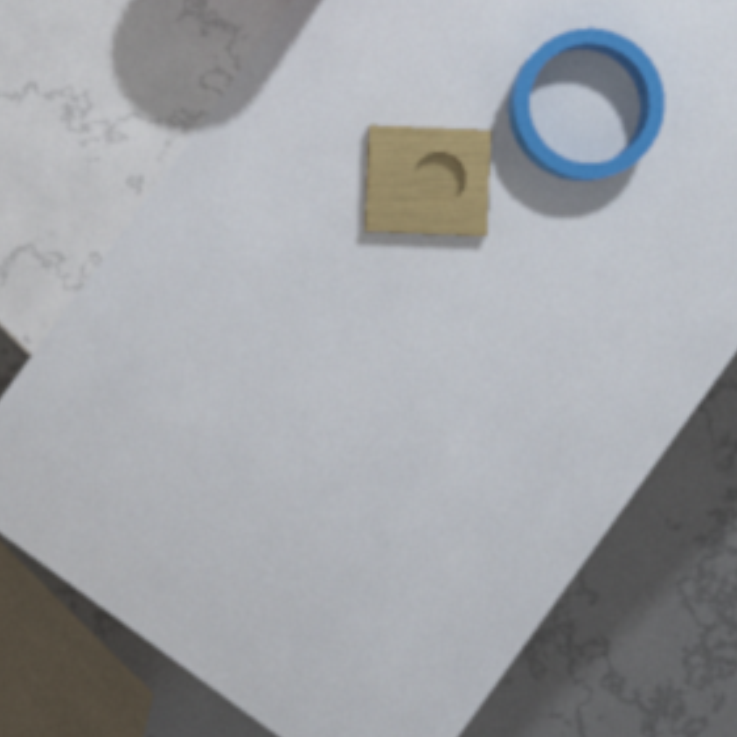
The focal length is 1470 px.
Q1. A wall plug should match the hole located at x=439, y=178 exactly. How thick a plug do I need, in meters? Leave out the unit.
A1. 0.034

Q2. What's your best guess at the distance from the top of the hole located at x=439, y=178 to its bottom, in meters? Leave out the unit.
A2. 0.007

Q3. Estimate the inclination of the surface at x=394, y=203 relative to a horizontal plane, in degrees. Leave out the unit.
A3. 0

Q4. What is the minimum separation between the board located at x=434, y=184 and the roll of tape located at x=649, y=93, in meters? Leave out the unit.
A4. 0.014

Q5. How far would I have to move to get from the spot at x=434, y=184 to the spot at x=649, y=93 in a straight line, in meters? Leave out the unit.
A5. 0.147

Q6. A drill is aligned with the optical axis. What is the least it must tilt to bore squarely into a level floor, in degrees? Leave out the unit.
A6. 5

